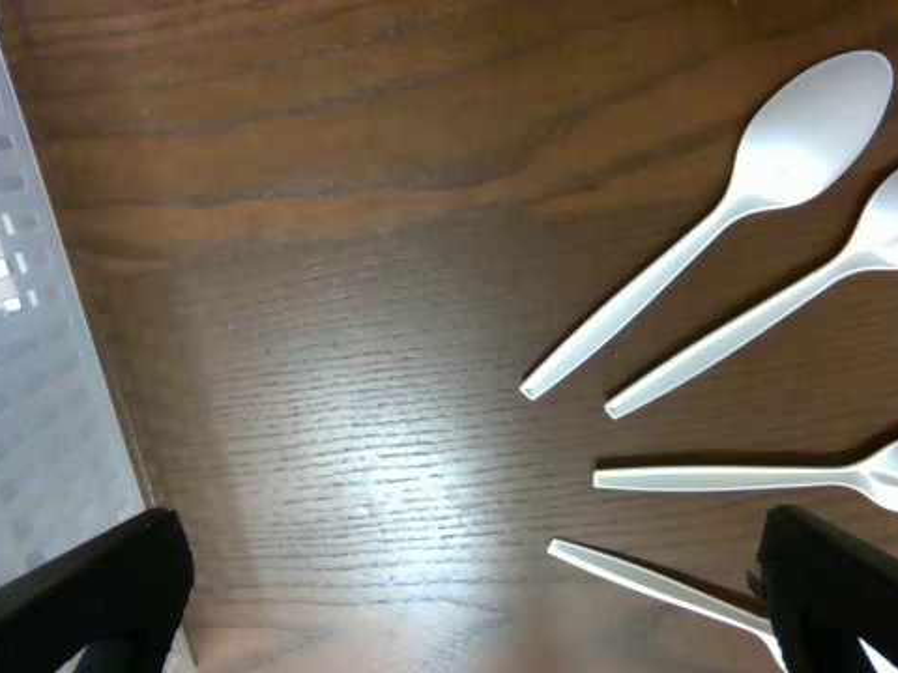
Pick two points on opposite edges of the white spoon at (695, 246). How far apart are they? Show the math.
Real span ~ 15.1 cm
Edge pixels: (567, 375), (884, 58)
Span in the image = sqrt((884 - 567)**2 + (375 - 58)**2) = 448 px
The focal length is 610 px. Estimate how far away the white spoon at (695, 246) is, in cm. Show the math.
Depth = focal length * real span / span in the image = 610 * 15.1 / 448 = 20.6 cm
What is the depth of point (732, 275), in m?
0.22
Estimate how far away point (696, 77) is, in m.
0.20
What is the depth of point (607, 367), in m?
0.24
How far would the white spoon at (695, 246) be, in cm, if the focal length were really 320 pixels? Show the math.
Depth = focal length * real span / span in the image = 320 * 15.1 / 448 = 10.8 cm
